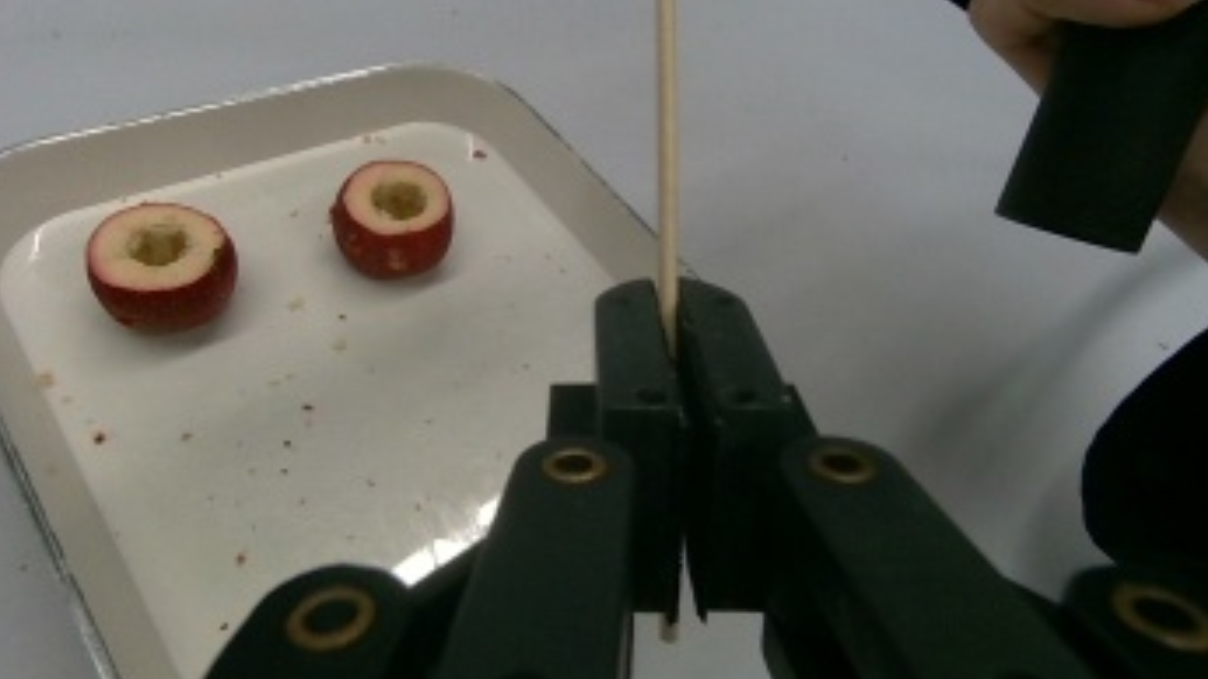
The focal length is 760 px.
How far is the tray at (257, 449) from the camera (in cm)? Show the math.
Real span: about 15.0 cm
Opposite edges: (13, 467), (619, 201)
Span in the image = sqrt((619 - 13)^2 + (467 - 201)^2) = 662 px
Distance = focal length * real span / span in the image = 760 * 15.0 / 662 = 17.2 cm
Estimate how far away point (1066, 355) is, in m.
0.258
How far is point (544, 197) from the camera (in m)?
0.231
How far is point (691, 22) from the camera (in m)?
0.336
